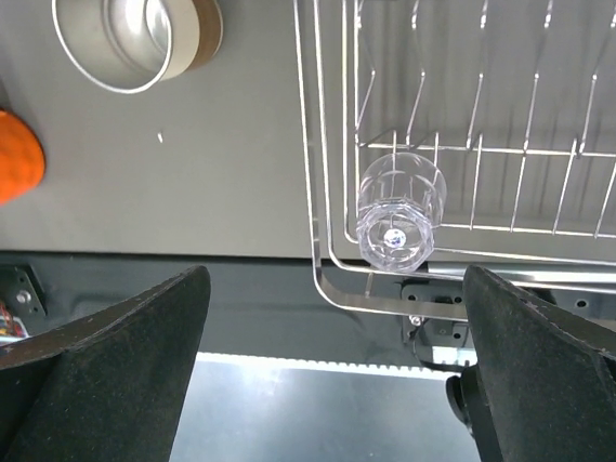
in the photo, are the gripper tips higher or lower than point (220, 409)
In the photo, the gripper tips appear higher than point (220, 409).

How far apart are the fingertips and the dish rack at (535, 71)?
About 23.1 cm from the dish rack.

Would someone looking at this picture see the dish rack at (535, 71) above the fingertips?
Yes.

